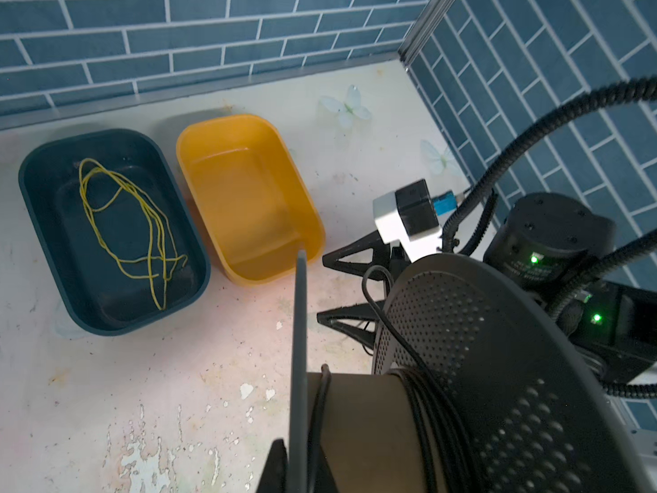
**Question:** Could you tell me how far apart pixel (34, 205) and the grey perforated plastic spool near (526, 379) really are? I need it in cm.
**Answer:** 47.3 centimetres.

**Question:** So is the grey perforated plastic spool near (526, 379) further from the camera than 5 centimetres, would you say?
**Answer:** Yes.

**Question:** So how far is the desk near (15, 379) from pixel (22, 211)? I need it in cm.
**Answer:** 20.4 centimetres.

